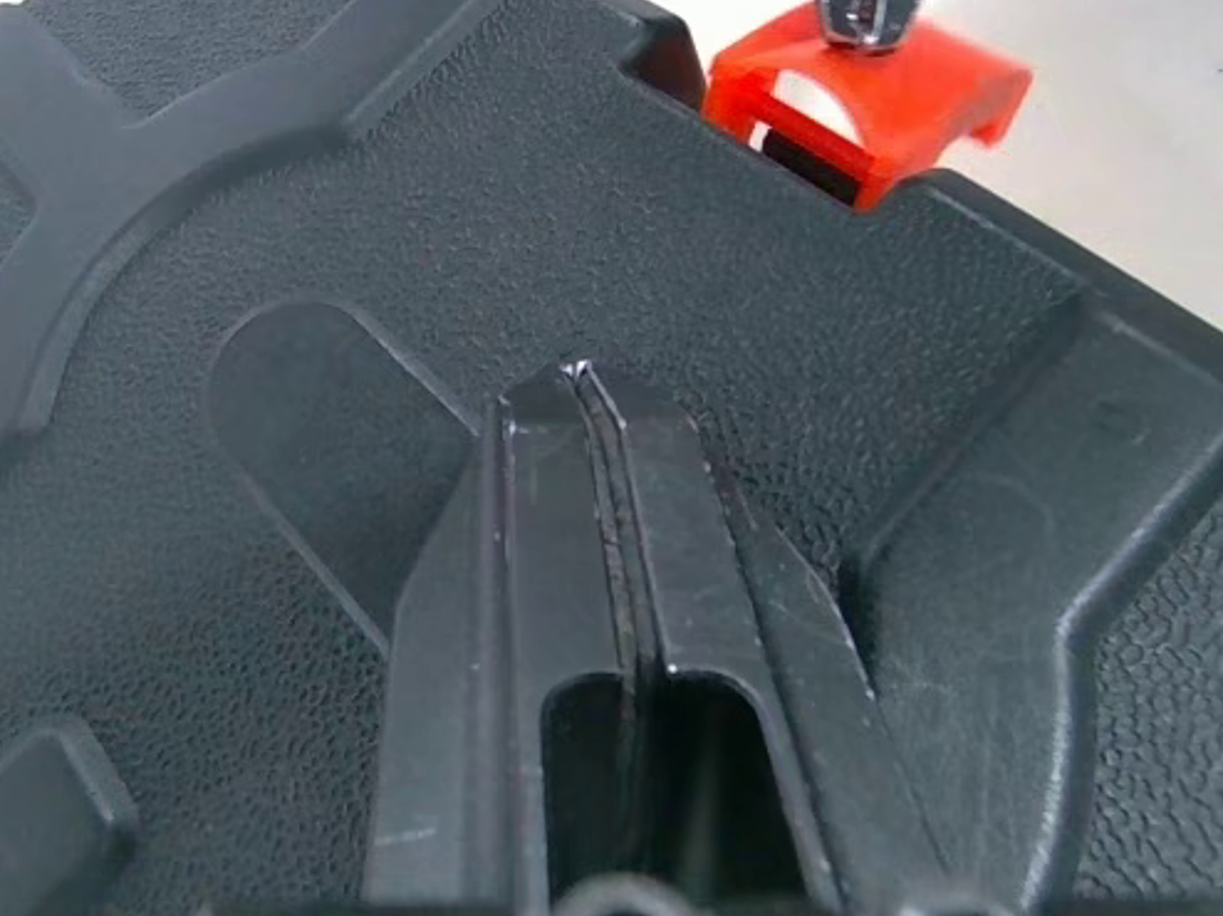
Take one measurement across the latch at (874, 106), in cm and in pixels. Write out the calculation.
Real size ~ 3.0 cm
Edge pixels: (729, 44), (954, 141)
Size in the image = sqrt((954 - 729)**2 + (141 - 44)**2) = 245 px
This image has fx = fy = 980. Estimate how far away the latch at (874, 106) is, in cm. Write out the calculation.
Distance from the camera = focal length * real size / size in the image = 980 * 3.0 / 245 = 12.0 cm
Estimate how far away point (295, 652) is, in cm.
10.4
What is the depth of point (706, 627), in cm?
6.0
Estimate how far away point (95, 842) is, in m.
0.10
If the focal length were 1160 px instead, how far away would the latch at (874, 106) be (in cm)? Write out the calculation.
Distance from the camera = focal length * real size / size in the image = 1160 * 3.0 / 245 = 14.2 cm
